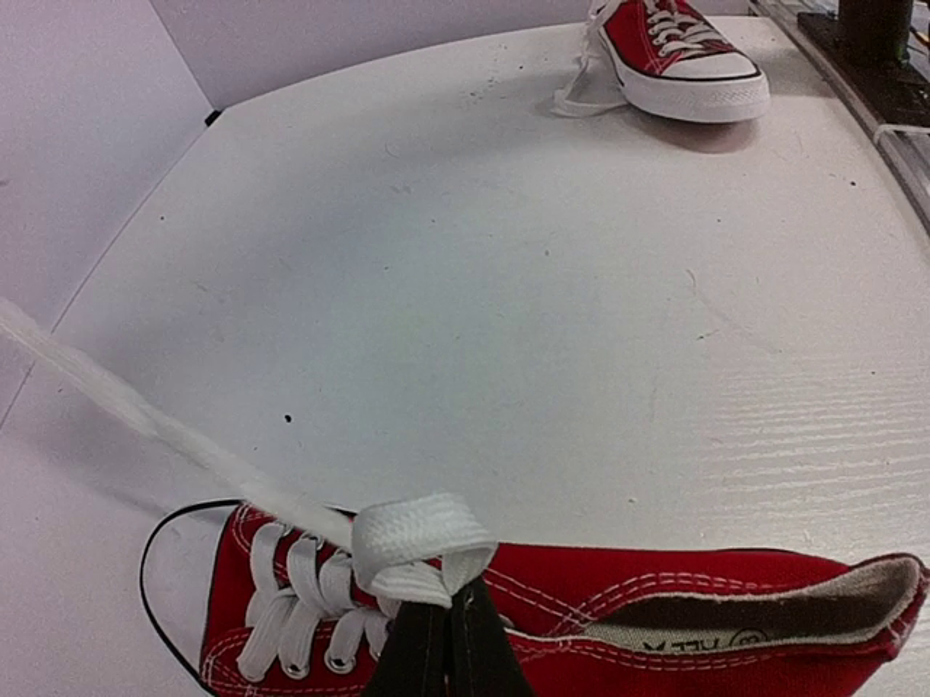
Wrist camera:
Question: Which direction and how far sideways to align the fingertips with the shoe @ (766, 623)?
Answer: Lining my fingers up with the shoe @ (766, 623) takes a sideways move of 6.9 centimetres to the right.

